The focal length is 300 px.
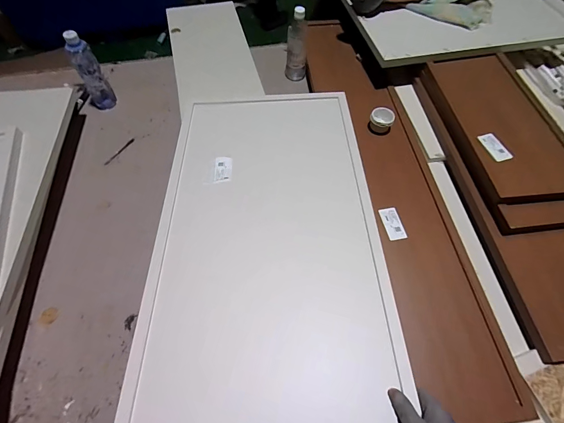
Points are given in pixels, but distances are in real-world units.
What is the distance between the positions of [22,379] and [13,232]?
26.6cm

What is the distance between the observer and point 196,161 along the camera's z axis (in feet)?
2.303

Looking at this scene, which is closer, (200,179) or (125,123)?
(200,179)

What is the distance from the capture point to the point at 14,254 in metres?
0.557

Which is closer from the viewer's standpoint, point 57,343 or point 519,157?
point 57,343

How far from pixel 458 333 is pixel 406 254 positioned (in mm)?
164

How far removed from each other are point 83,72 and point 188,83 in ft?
0.845

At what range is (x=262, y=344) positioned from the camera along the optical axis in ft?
1.802

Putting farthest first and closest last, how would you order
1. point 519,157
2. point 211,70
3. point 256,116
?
point 211,70, point 256,116, point 519,157

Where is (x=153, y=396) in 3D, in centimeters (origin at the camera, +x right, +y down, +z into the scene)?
(-19.4, 27.8, 45.1)

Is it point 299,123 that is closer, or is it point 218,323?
point 218,323

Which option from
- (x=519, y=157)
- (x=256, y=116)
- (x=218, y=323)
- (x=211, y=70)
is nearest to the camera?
(x=218, y=323)

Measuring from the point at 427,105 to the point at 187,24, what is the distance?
0.799m

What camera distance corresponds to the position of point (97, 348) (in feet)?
1.842

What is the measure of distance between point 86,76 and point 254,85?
43.7 cm

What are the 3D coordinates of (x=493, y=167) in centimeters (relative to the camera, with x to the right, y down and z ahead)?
(45.2, -9.4, 63.8)

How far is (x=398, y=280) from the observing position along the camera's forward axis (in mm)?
585

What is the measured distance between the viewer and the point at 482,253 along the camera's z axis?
63.5cm

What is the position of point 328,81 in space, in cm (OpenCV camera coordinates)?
(13.4, -36.9, 85.5)

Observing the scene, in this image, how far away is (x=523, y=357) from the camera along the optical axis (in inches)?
20.60

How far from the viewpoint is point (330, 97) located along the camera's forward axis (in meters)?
0.795

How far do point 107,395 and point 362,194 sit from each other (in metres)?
0.604

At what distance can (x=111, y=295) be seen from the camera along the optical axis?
0.619 metres
